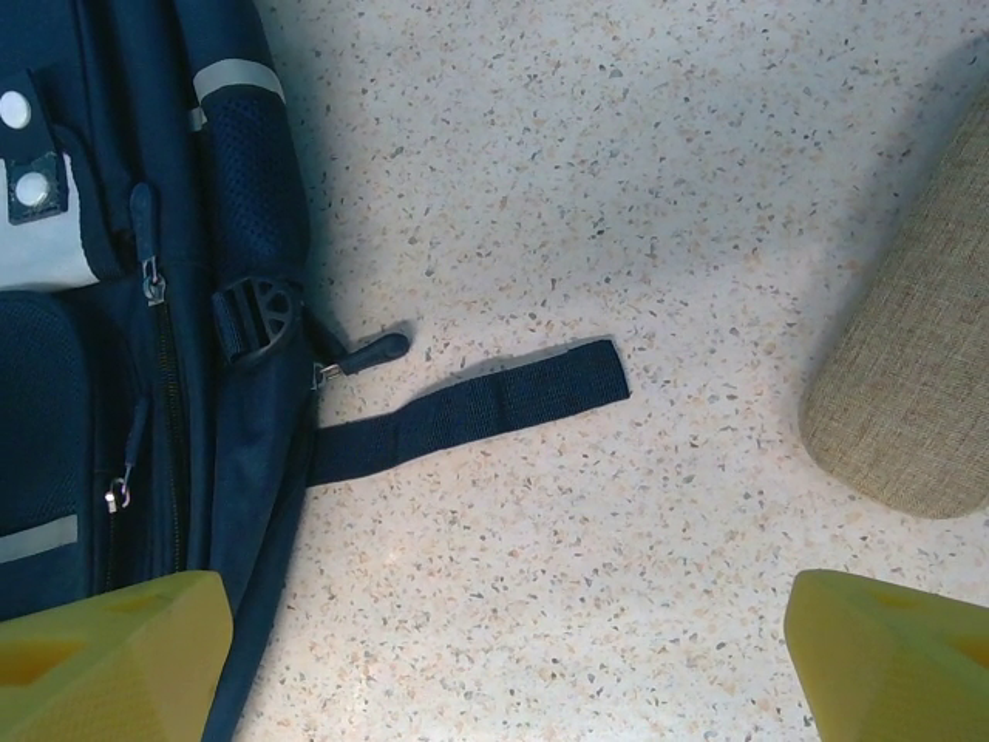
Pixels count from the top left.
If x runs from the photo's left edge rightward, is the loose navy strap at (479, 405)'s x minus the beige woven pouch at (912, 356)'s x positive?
No.
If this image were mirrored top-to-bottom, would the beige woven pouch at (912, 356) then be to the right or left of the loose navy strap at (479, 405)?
Right.
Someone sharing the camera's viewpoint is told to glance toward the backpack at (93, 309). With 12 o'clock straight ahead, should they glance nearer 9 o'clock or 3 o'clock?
9 o'clock.
